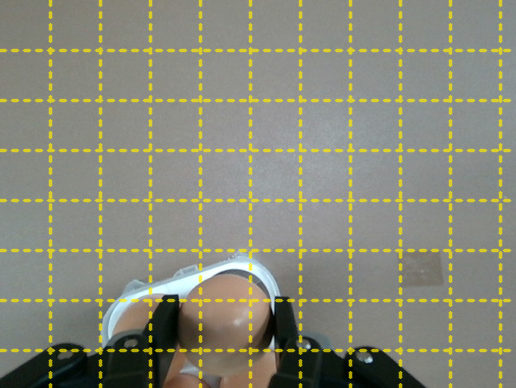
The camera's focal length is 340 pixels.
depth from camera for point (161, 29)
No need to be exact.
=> Approximately 25 cm.
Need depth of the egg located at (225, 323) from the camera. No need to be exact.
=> 13 cm.
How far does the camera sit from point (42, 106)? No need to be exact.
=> It's roughly 24 cm from the lens.
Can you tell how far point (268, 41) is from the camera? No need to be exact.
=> 25 cm from the camera.
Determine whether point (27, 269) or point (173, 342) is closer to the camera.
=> It's point (173, 342).
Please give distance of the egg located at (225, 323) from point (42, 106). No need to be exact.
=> Approximately 21 cm.
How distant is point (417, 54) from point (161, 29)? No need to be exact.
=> Best guess: 19 cm.
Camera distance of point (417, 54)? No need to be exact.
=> Approximately 25 cm.
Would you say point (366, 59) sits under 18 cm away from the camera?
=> no
